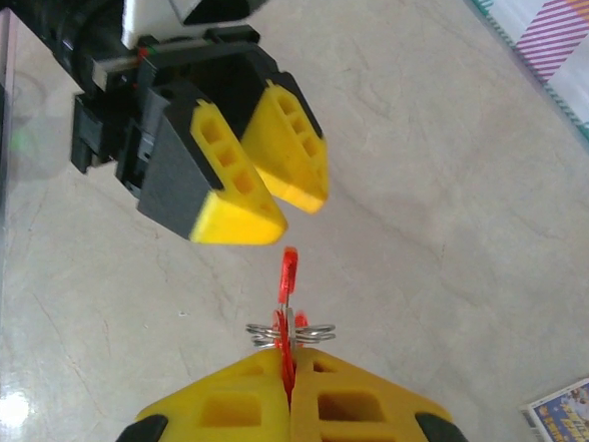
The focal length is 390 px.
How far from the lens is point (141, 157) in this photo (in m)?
0.169

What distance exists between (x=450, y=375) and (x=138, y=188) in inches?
12.89

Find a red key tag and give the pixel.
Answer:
[288,274]

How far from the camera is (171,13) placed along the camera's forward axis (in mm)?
162

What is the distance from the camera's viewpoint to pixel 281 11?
0.622m

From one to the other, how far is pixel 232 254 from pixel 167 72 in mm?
268

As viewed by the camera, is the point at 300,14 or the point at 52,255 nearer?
the point at 52,255

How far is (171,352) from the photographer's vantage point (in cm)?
35.5

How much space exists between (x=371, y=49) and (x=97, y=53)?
1.632ft

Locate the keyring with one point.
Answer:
[289,334]

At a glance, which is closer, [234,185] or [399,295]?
[234,185]

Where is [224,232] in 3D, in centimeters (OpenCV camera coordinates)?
(-2.9, 0.5, 16.3)

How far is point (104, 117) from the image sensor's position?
15.9 cm

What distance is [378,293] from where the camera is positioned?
15.83 inches

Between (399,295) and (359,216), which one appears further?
(359,216)

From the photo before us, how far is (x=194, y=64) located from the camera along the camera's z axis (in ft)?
0.552

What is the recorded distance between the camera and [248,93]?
197mm

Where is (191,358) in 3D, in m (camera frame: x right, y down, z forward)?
(-0.094, 0.125, 0.354)

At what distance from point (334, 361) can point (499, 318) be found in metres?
0.380
